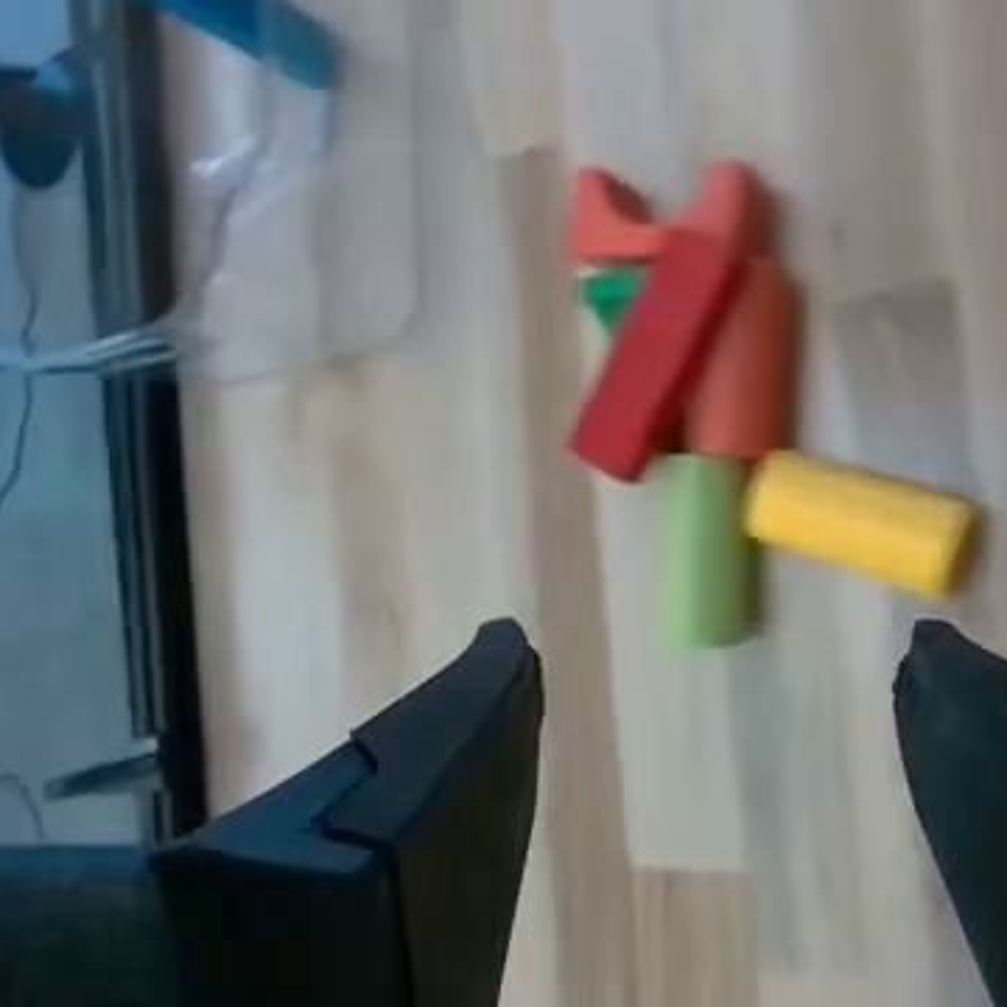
Operator: Where the yellow block near <868, 521> is the reference, is the green bar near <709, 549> right or left of it in the photo?
Robot: Left
Operator: To get the red block near <669, 323> over to the yellow block near <868, 521>, would it have to go right or left in the image?
Robot: Right
Operator: The gripper's maximum opening is 6 centimetres. Is the yellow block near <868, 521> narrow enough to go between the fingers? Answer yes or no.
Robot: Yes
Operator: Does the green bar measure wider than 1.2 centimetres? Answer yes or no.
Robot: Yes
